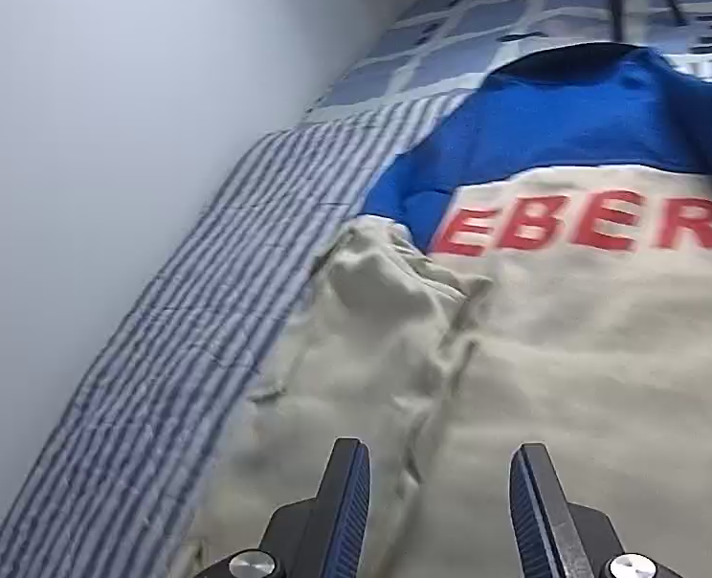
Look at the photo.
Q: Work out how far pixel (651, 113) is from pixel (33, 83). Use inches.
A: About 22.5 inches.
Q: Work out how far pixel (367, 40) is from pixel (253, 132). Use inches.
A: About 12.5 inches.
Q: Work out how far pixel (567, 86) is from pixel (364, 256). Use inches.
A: About 10.4 inches.
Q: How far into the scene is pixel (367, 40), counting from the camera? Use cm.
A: About 93.6 centimeters.
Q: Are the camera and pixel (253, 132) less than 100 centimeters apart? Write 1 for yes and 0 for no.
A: 1
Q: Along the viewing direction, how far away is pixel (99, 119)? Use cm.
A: About 57.6 centimeters.
